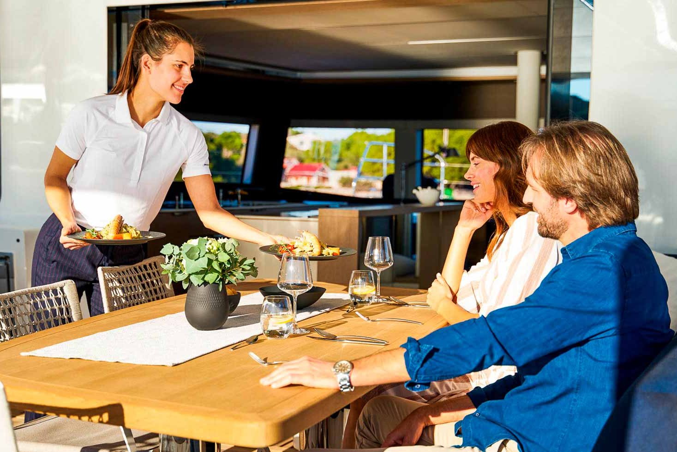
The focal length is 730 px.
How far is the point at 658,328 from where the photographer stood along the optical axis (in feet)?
4.71

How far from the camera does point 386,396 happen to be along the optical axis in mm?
2131

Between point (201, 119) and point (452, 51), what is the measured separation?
2838 millimetres

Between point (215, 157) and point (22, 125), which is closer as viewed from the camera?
point (22, 125)

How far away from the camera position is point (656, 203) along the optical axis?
3354 millimetres

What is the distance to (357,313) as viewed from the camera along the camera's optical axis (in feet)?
7.75

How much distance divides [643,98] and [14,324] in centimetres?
281

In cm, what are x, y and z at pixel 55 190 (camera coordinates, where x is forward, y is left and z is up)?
(292, 113, 14)

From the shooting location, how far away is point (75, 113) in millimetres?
2963

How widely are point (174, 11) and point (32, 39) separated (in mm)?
991

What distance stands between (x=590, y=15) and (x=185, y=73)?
6.38 feet

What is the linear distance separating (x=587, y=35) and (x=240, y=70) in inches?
219

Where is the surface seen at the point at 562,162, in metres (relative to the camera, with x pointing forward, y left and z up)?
(1.47, -0.45, 0.13)

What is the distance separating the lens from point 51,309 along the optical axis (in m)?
2.38

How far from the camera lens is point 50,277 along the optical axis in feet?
9.62

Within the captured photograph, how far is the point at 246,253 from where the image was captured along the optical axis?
19.2 feet

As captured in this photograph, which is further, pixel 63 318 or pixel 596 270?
pixel 63 318

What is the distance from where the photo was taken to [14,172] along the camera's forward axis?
4879 millimetres

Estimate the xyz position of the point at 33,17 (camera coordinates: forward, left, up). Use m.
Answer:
(4.78, 2.00, 1.36)

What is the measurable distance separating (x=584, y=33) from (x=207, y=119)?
5405 mm

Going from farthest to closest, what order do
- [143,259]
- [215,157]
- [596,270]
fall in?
[215,157] > [143,259] > [596,270]

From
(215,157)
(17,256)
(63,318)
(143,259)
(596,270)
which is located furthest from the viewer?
(215,157)
